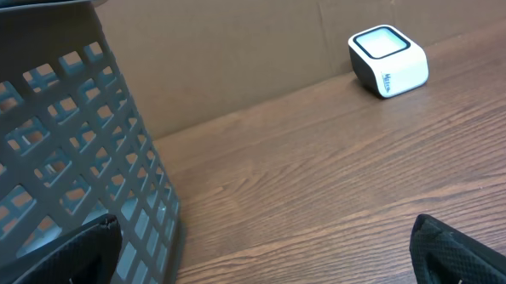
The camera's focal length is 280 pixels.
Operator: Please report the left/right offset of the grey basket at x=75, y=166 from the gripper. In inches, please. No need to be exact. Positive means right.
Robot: -5
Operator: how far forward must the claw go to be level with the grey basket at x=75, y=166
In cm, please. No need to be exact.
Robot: 8
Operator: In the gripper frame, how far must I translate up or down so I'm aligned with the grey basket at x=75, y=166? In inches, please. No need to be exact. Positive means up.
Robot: -1
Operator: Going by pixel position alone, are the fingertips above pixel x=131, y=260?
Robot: yes
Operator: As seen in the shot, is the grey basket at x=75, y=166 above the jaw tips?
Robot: yes
